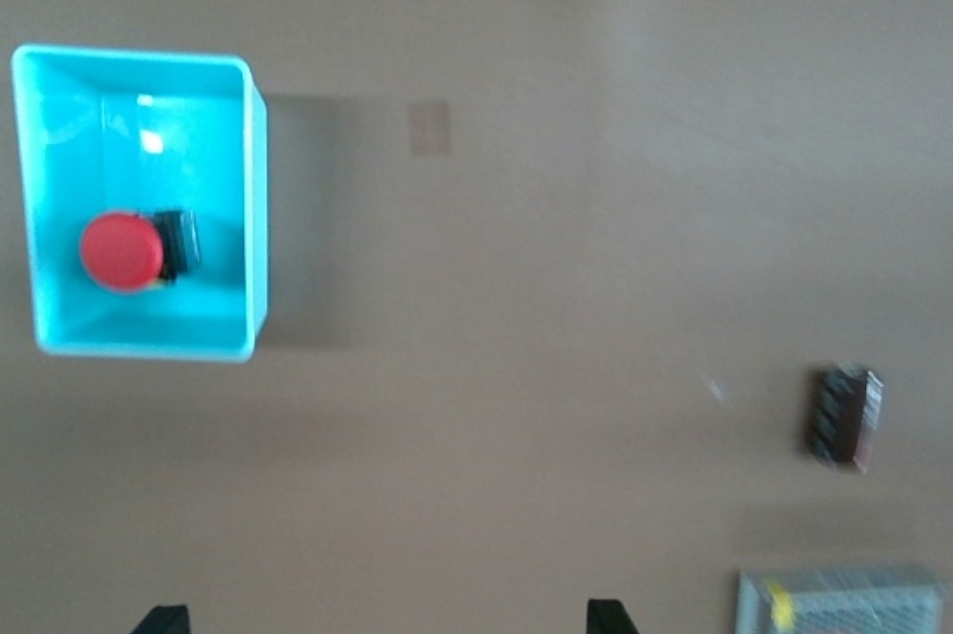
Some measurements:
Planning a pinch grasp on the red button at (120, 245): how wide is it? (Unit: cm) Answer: 3.9 cm
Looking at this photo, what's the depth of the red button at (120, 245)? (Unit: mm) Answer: 320 mm
